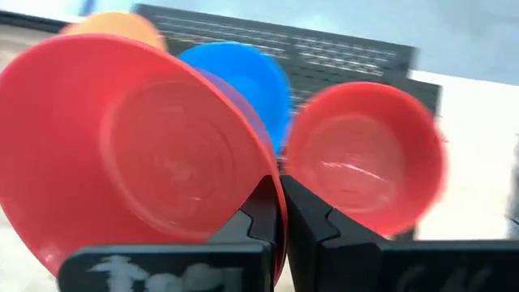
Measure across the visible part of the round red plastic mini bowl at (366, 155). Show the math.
Actual size ≈ 11.5 cm
Opposite edges: (305, 108), (438, 194)
Size in pixels = √((438 − 305)² + (194 − 108)²) = 158 px
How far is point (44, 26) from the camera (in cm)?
49.3
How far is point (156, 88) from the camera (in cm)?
13.1
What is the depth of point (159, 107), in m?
0.134
